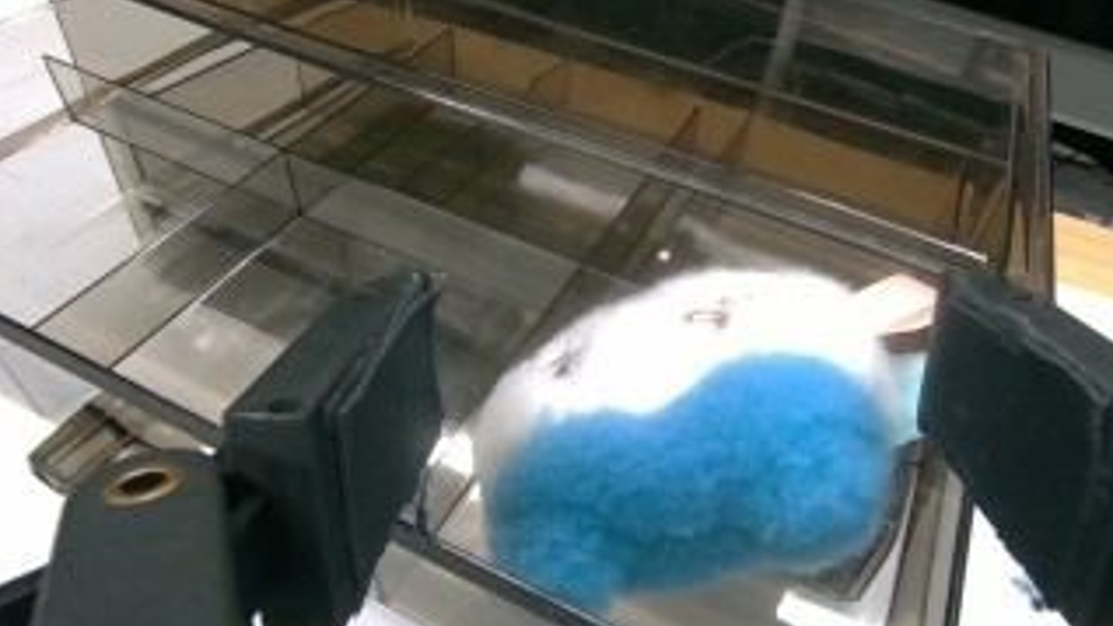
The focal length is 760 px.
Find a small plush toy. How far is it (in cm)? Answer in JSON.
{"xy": [691, 431], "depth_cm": 9.4}
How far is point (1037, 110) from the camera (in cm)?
18.6
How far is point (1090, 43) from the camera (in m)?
1.491
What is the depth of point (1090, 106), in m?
1.422
